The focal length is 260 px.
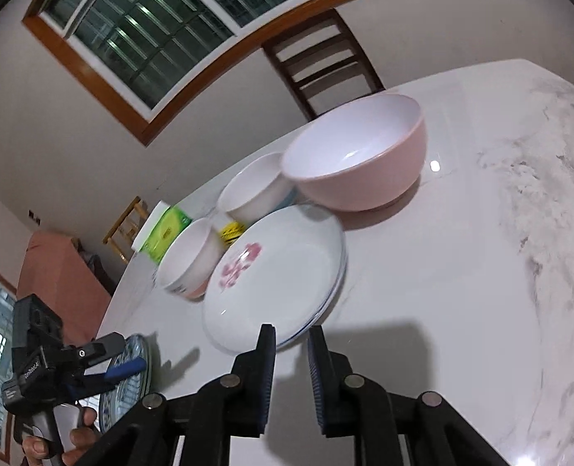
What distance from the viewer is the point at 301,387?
170 mm

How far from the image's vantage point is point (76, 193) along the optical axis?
4.818ft

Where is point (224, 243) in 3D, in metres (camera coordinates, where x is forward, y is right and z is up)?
(0.332, -0.083, -0.013)

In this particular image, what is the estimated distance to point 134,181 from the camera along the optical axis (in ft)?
4.55

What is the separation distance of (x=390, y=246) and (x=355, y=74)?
3.199ft

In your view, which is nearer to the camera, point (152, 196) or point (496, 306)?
point (496, 306)

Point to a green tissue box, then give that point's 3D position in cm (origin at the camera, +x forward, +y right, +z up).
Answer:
[164,234], at (52.6, -27.5, 0.2)

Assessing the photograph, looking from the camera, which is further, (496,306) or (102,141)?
(102,141)

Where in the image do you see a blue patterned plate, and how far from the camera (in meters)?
[127, 391], 0.273 meters

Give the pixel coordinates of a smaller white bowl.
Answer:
[253,189]

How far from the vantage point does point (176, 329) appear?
0.32 meters

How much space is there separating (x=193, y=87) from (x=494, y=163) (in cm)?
119.4

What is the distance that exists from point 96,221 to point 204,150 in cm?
125.1

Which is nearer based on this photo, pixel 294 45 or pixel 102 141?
pixel 294 45

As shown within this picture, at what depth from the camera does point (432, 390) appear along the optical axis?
116mm

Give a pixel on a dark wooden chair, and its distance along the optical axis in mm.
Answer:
(322, 56), 853 mm

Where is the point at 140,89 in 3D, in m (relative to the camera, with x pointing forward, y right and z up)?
(1.131, -0.840, 0.867)

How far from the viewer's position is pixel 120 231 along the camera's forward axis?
4.680 feet

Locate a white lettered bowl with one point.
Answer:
(187, 263)

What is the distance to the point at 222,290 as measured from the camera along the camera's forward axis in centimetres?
28.8

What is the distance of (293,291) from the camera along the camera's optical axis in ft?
0.80

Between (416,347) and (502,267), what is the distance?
89 mm

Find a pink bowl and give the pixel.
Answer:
(359, 168)
